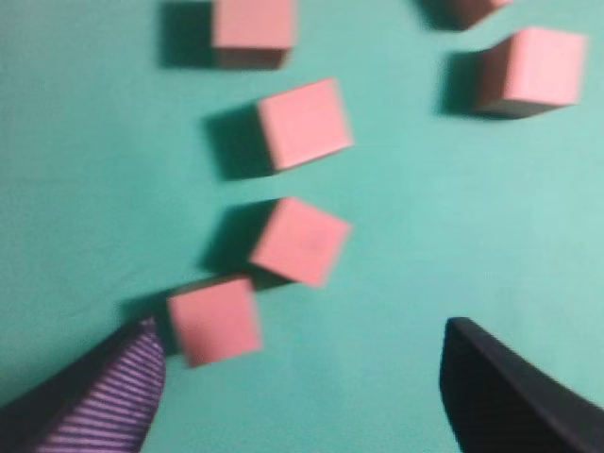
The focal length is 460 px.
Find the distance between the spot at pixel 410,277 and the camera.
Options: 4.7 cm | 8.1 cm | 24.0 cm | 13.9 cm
24.0 cm
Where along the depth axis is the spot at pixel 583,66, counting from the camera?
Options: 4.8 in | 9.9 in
9.9 in
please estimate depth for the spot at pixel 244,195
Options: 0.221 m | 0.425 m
0.221 m
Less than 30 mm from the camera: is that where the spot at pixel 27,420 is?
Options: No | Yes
No
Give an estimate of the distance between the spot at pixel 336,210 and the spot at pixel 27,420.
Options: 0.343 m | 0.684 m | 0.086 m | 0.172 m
0.172 m
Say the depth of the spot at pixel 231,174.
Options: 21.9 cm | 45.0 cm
21.9 cm
